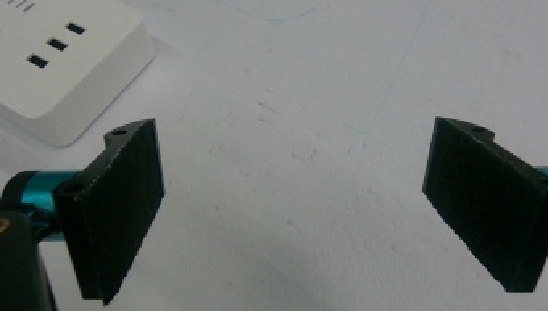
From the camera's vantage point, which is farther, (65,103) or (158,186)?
(65,103)

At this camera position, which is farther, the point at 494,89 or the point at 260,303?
the point at 494,89

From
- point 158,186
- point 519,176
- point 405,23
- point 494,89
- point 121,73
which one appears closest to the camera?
point 519,176

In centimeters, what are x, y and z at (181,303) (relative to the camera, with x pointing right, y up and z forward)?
(-4.2, -6.8, 15.8)

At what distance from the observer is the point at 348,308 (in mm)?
161

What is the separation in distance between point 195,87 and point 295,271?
0.403 ft

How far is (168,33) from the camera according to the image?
0.770 ft

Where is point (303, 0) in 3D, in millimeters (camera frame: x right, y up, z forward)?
(22, 113, 256)

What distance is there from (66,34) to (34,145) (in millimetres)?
64

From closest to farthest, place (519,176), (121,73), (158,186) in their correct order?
(519,176), (158,186), (121,73)

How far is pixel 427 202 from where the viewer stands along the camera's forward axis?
7.37 inches

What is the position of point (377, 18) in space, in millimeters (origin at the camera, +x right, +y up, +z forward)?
(74, 97, 250)

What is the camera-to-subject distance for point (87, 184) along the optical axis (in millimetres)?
72

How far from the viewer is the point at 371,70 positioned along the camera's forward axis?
0.228 meters

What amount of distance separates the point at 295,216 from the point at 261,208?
1.8cm

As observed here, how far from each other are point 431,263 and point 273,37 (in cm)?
16.6

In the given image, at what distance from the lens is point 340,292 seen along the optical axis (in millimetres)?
164

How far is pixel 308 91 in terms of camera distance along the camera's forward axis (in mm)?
218

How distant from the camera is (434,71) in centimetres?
23.0

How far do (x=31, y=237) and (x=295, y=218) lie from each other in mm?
130

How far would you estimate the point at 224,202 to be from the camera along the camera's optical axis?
18.1 cm

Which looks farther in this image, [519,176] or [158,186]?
[158,186]

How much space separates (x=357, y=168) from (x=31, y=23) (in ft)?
0.657
